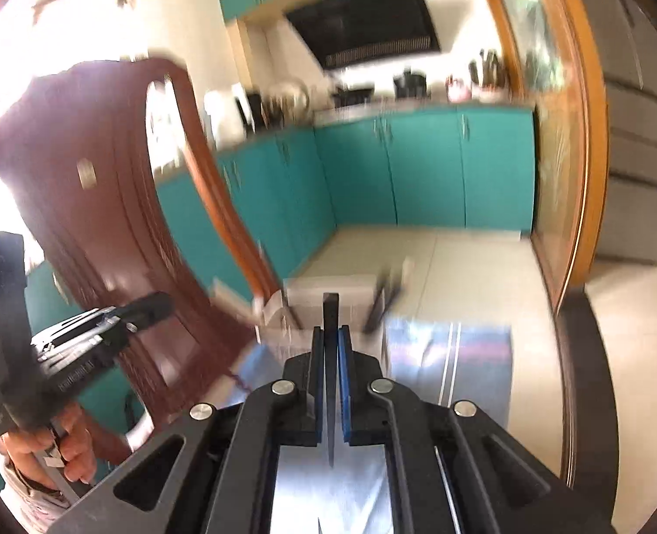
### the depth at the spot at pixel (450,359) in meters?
0.35 metres.

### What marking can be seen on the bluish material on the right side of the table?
It has thin, pale stripes running across it.

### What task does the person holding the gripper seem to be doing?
They seem to be using hand-held grippers to handle utensils in or near a holder on a table.

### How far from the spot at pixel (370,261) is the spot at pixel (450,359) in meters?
1.15 metres.

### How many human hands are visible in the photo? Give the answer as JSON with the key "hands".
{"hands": 1}

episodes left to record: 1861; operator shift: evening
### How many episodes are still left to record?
There are 1861 episodes left to record.

